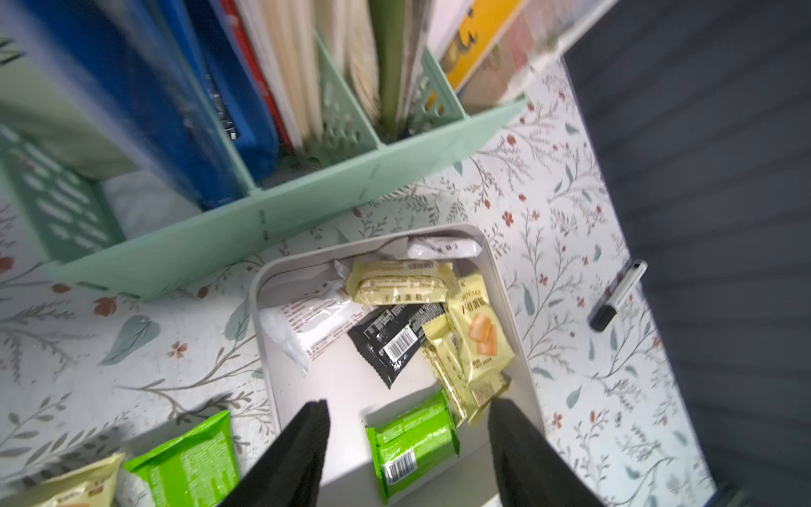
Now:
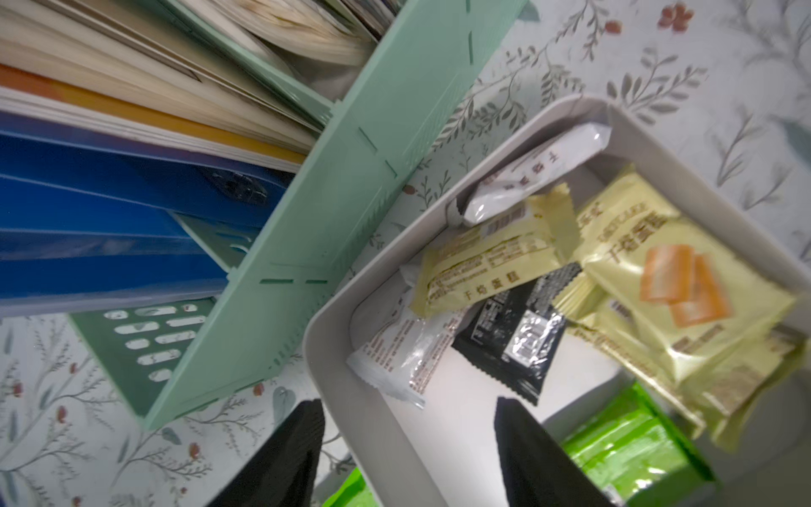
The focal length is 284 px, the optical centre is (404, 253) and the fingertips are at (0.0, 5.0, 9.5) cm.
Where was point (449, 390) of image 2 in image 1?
[333, 364]
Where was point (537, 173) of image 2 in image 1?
[447, 250]
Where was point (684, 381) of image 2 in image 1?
[470, 382]
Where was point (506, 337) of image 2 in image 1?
[388, 338]
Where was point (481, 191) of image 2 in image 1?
[418, 242]
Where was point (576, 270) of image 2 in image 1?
[440, 312]
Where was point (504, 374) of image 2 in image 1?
[376, 363]
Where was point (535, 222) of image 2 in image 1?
[439, 273]
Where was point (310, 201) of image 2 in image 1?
[327, 184]
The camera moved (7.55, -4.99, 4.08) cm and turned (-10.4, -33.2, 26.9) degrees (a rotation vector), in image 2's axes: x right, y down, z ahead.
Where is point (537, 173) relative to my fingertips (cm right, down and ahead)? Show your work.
In image 1: (447, 250)
Lens distortion: small
Without the rotation = (447, 250) rotated by (10.4, 33.2, -26.9) degrees = (631, 115)
Shift in x = 631 - 537 = 94 px
Pixels from centre = 631 - 404 = 227 px
Depth = (focal length * move right - pixels from centre * move ahead) / shift = (284 * 7.55 - 227 * 4.08) / 94 = (2144.2 - 926.16) / 94 = 1218.04 / 94 = 13.0 cm
Right of the camera ~ 6.0 cm
Down from the camera ~ -3.4 cm
From the fingertips = (right, down, depth) - fingertips = (6.0, -3.4, 13.0) - (0.0, 5.0, 9.5) = (6.0, -8.4, 3.5) cm
Is that point where the fingertips would close? no
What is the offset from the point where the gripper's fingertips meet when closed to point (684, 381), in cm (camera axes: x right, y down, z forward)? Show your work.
In image 1: (470, 382)
Lens distortion: small
Without the rotation = (470, 382) rotated by (10.4, 33.2, -26.9) degrees = (753, 260)
Shift in y = 260 - 381 = -121 px
Pixels from centre = 260 - 253 = 7 px
Depth = (focal length * move down - pixels from centre * move ahead) / shift = (284 * (-4.99) - 7 * 4.08) / (-121) = (-1417.16 - 28.56) / (-121) = -1445.72 / (-121) = 11.9 cm
Right of the camera ~ 11.8 cm
Down from the camera ~ 5.1 cm
From the fingertips = (right, down, depth) - fingertips = (11.8, 5.1, 11.9) - (0.0, 5.0, 9.5) = (11.8, 0.1, 2.4) cm
Is that point where the fingertips would close? no
